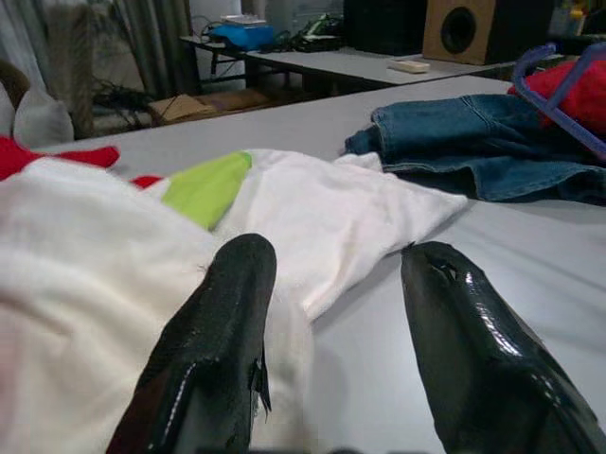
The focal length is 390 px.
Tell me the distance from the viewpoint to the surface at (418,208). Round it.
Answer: ~13 inches.
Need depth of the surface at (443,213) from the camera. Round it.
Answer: ~13 inches.
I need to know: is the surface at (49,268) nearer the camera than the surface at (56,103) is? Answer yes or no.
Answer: Yes.
